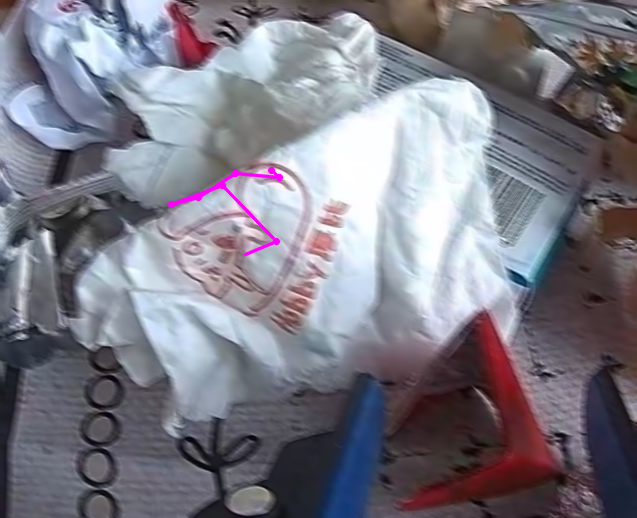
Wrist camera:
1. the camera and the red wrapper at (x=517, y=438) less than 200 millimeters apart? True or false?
true
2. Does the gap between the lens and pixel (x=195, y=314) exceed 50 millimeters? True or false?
true
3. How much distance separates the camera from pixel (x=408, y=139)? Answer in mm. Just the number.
127
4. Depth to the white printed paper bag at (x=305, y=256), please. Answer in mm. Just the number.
126
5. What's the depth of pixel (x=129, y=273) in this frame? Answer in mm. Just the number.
124
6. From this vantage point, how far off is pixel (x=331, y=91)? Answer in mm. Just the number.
153
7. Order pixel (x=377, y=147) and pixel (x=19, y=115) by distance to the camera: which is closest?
pixel (x=377, y=147)
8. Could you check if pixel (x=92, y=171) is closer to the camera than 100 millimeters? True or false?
false
